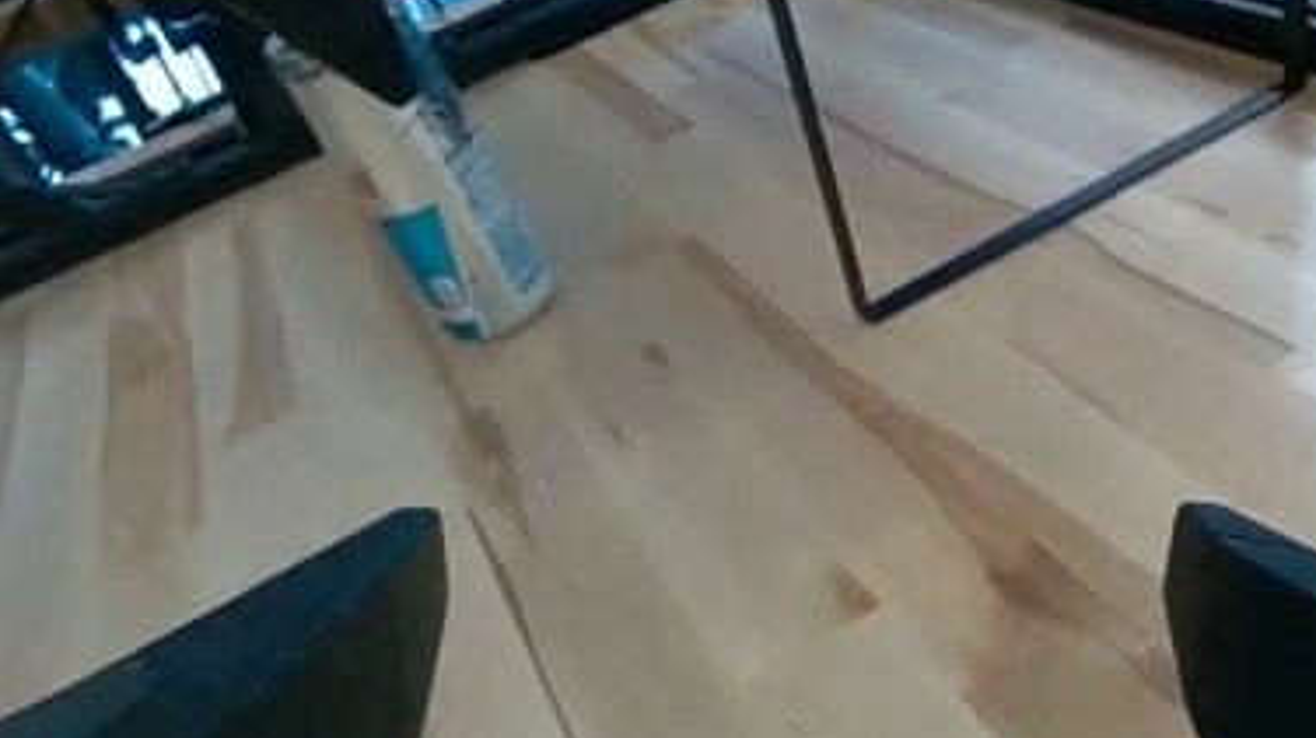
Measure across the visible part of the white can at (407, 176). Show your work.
True size ≈ 4.7 cm
Opposite edges: (367, 201), (475, 135)
Apparent size = √((475 - 367)² + (201 - 135)²) = 127 px
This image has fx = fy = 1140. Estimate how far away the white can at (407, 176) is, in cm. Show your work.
Depth = focal length × true size / apparent size = 1140 × 4.7 / 127 = 42.2 cm
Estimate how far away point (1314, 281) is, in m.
0.349
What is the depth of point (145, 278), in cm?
63.2
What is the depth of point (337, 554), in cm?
9.3
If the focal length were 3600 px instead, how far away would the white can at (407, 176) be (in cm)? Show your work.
Depth = focal length × true size / apparent size = 3600 × 4.7 / 127 = 133.2 cm
